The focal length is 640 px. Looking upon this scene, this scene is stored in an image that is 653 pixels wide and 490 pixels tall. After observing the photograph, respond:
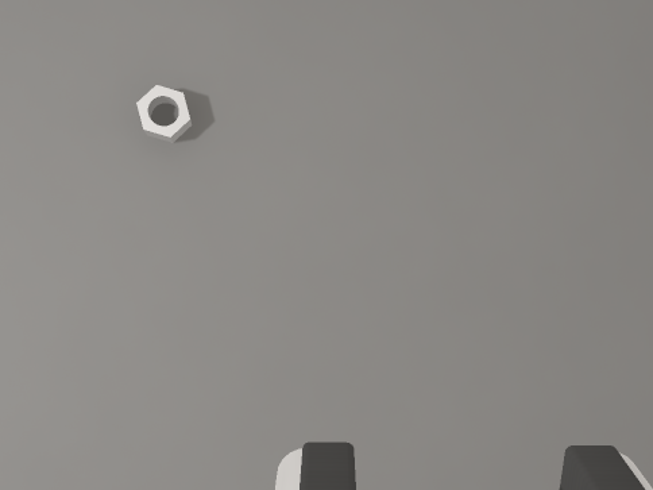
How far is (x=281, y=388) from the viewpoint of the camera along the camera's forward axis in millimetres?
362

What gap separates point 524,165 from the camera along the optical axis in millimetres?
391

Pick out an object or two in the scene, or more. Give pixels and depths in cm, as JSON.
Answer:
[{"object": "nut", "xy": [158, 99], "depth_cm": 35.4}]

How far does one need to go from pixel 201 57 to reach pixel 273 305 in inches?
5.81

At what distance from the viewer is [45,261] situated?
34.9 centimetres

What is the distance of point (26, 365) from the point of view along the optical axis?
0.344m

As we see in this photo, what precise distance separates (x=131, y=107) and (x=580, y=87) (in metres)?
0.271

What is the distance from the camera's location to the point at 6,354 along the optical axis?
0.343 meters

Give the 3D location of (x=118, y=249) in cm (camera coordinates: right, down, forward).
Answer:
(-11.6, 0.2, 35.5)

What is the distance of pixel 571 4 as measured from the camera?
40.2 centimetres

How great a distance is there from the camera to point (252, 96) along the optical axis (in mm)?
371

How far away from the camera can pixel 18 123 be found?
0.352 metres

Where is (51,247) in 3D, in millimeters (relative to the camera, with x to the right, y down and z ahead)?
(-150, 2, 350)

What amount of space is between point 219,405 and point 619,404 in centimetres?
24.4

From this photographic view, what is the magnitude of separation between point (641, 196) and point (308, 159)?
0.211 m
